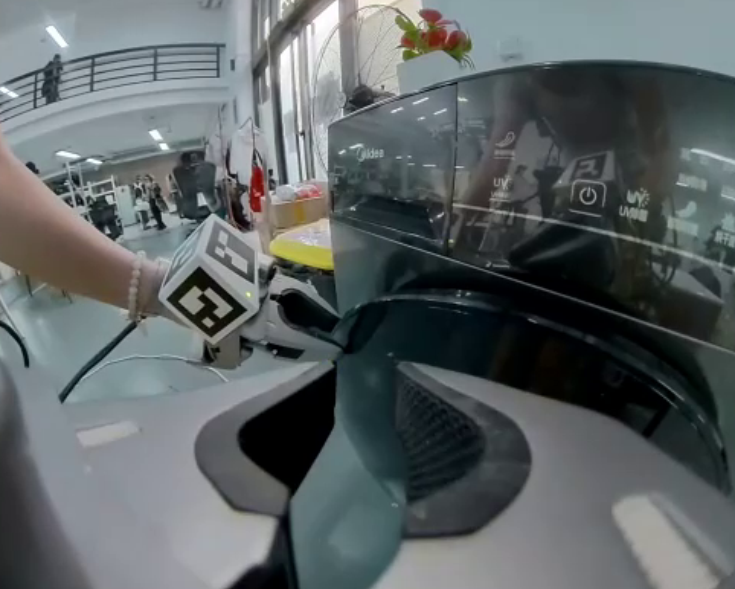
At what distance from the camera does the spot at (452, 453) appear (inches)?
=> 3.1 inches.
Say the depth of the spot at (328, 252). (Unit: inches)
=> 25.3 inches.
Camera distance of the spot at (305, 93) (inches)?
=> 67.2 inches.
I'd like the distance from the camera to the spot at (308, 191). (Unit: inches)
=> 47.5 inches.
